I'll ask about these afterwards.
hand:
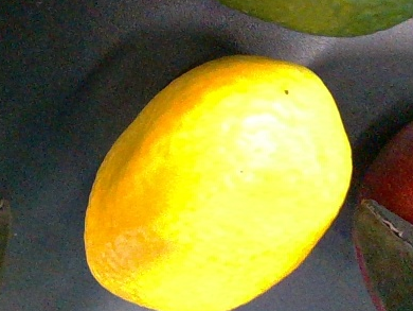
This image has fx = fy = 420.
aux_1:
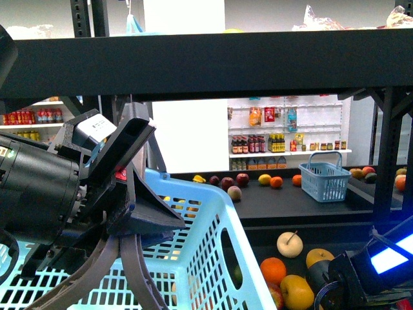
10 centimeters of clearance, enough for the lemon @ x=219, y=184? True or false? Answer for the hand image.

True

